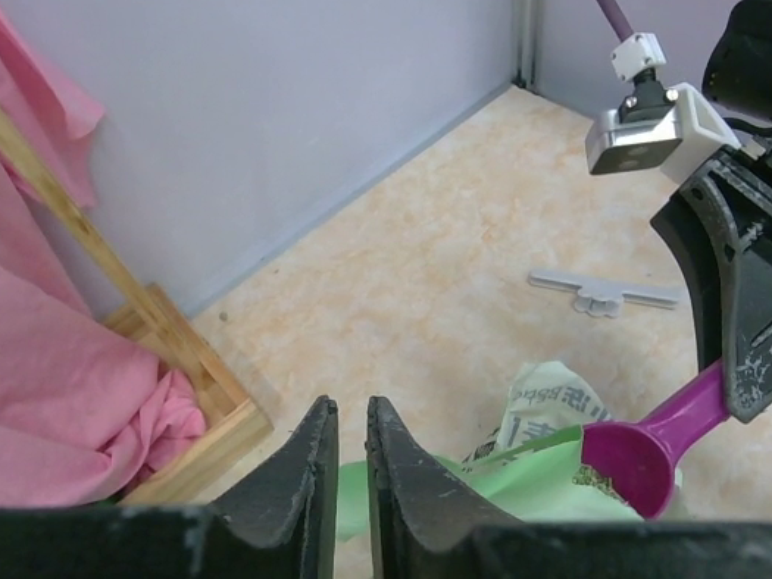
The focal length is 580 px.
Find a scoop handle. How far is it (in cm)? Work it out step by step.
Position in the image: (693, 410)
Edge pixels: (661, 440), (724, 387)
Apparent size = √((724 − 661)² + (440 − 387)²) = 82 px
True size ≈ 4.1 cm
Distance = focal length × true size ÷ apparent size = 580 × 4.1 ÷ 82 = 29.0 cm
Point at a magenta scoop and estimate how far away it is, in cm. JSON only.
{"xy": [638, 454], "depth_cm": 28.8}
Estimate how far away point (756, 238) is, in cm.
26.9
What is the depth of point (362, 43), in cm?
67.3
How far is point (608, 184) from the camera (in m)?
0.691
